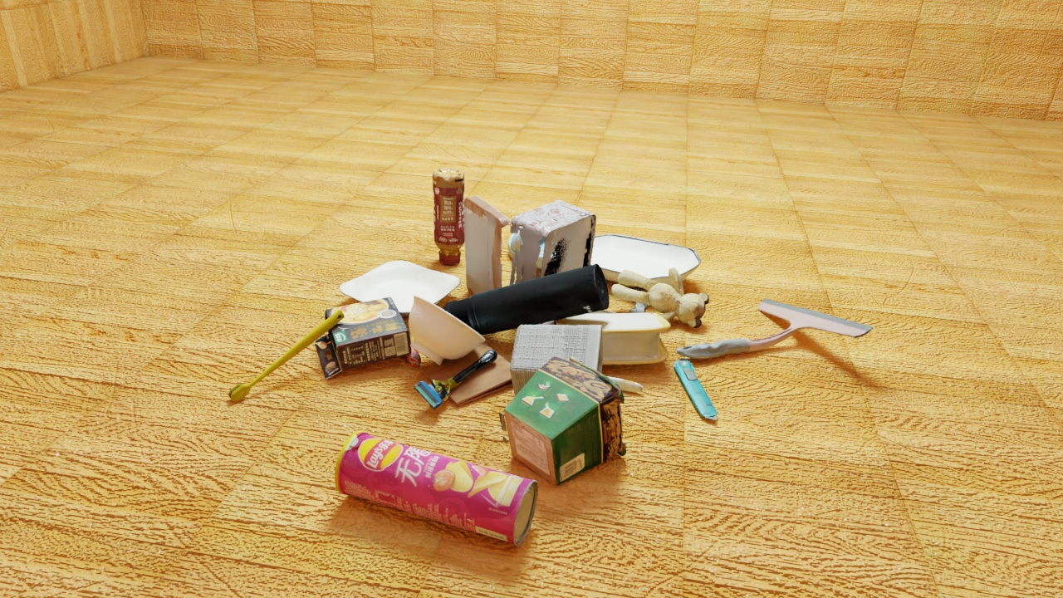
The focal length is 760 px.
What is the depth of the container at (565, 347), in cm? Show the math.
Opposite edges: (510, 358), (601, 358)
Real span parallel to the image plane: about 12.1 cm
Span in the image = 601 - 510 = 91 px
Depth = focal length * real span / span in the image = 760 * 12.1 / 91 = 101.1 cm
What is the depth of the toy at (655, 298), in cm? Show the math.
Opposite edges: (611, 285), (705, 309)
Real span parallel to the image plane: about 15.8 cm
Span in the image = sqrt((705 - 611)^2 + (309 - 285)^2) = 97 px
Depth = focal length * real span / span in the image = 760 * 15.8 / 97 = 123.8 cm
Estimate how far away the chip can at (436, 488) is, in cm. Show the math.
Opposite edges: (338, 458), (533, 515)
Real span parallel to the image plane: about 21.9 cm
Span in the image = sqrt((533 - 338)^2 + (515 - 458)^2) = 203 px
Depth = focal length * real span / span in the image = 760 * 21.9 / 203 = 82.0 cm
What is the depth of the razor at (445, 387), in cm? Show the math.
Opposite edges: (428, 404), (494, 350)
Real span parallel to the image plane: about 11.5 cm
Span in the image = sqrt((494 - 428)^2 + (404 - 350)^2) = 85 px
Depth = focal length * real span / span in the image = 760 * 11.5 / 85 = 102.8 cm
